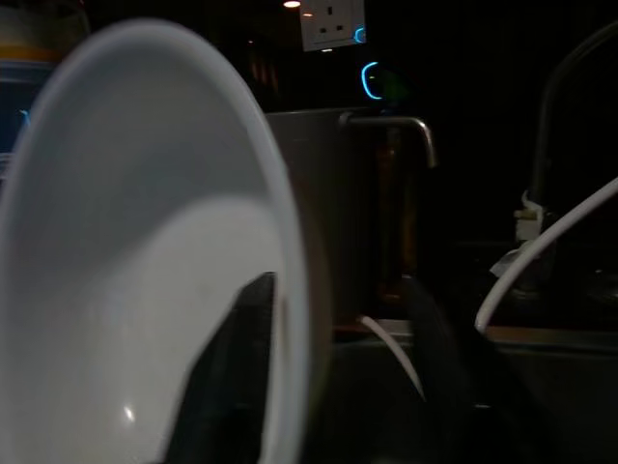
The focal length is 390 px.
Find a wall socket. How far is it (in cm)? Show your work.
Pixel: (329, 21)
Edge pixels: (301, 25), (363, 25)
Span in pixels = 363 - 301 = 62 px
Physical span ≈ 7.8 cm
Depth = focal length * physical span / span in pixels = 390 * 7.8 / 62 = 49.1 cm
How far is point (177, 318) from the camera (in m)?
0.15
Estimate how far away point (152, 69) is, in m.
0.11
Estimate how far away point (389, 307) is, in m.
0.49
